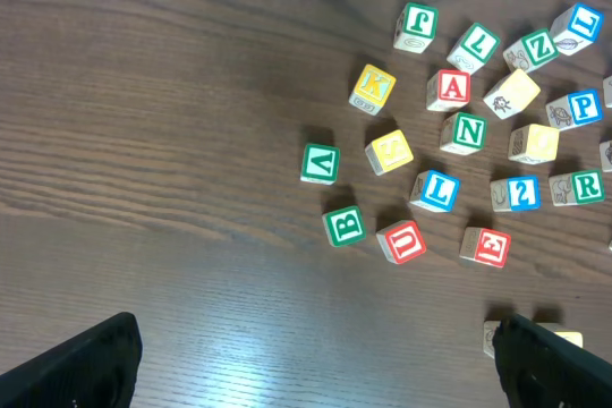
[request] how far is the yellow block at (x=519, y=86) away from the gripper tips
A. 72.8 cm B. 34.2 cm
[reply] B. 34.2 cm
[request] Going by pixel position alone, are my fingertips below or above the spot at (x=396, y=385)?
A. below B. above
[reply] B. above
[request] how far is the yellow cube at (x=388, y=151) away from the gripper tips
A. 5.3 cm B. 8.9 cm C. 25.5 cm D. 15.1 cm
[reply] C. 25.5 cm
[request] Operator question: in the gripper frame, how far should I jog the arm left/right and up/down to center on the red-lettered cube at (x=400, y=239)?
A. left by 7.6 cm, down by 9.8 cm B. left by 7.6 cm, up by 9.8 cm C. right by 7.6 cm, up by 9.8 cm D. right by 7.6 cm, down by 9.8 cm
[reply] D. right by 7.6 cm, down by 9.8 cm
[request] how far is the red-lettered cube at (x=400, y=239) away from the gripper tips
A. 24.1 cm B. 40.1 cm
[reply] A. 24.1 cm
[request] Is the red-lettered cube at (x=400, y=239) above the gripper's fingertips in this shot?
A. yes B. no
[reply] A. yes
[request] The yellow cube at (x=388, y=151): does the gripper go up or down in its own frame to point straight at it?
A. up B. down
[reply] B. down
